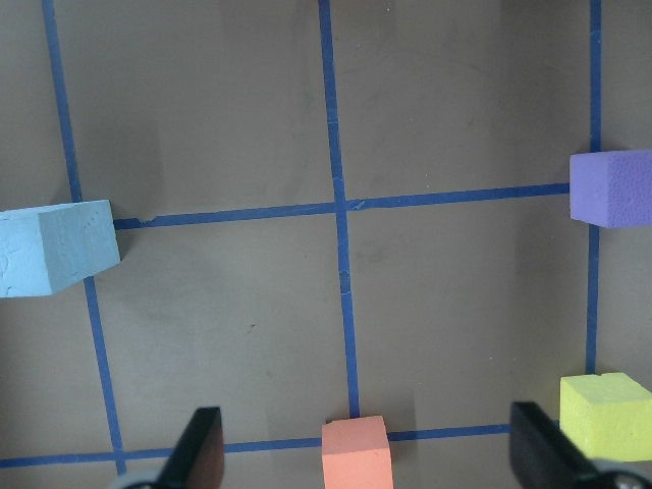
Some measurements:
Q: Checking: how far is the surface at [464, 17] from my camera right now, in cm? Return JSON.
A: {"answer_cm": 41.4}
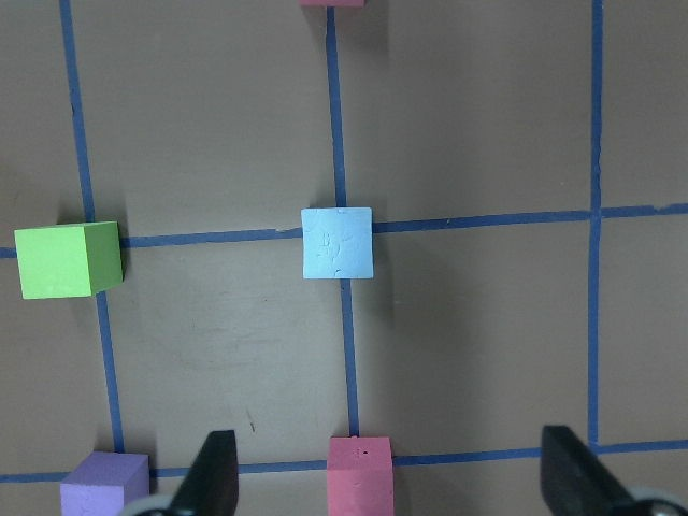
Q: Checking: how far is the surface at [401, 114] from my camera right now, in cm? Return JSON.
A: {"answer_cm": 46.1}
